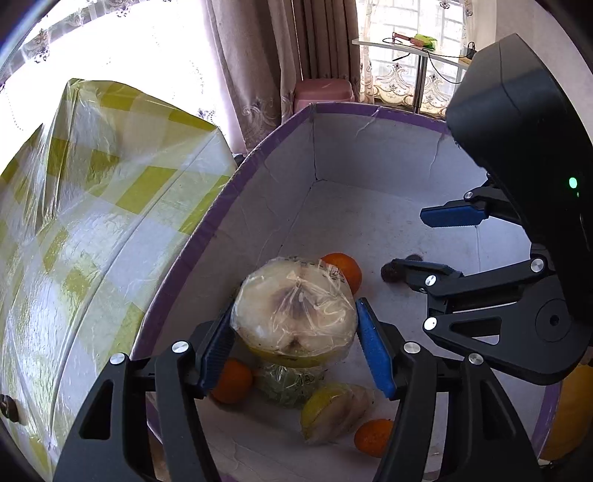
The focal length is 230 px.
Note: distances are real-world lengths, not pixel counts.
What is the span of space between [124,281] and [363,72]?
1576 mm

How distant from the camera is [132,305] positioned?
0.112 m

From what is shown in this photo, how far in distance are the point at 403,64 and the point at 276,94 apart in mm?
991

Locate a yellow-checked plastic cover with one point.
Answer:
(93, 208)

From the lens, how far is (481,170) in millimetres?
193

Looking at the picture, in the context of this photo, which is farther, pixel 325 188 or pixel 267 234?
pixel 325 188

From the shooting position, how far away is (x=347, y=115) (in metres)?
0.220

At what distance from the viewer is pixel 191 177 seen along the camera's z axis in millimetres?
172

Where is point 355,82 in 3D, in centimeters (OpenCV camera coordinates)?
(35.4, -99.8, 110.3)

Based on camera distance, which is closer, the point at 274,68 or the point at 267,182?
the point at 267,182

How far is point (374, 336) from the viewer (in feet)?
0.278

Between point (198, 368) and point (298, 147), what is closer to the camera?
point (198, 368)

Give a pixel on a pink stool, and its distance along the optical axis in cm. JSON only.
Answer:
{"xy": [324, 93], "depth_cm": 84.4}

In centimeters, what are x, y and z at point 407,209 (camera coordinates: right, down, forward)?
(14.1, -4.8, 26.7)

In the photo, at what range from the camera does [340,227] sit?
0.863ft

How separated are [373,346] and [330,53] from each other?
4.795 ft

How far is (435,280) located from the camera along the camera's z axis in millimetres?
107

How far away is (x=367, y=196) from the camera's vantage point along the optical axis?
11.20 inches

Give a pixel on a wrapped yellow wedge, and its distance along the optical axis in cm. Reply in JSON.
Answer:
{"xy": [334, 412], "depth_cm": 12.4}

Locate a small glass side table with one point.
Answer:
(408,48)

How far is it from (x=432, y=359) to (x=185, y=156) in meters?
0.239

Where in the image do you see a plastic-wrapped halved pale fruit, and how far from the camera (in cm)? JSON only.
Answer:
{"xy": [295, 315], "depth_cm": 9.7}
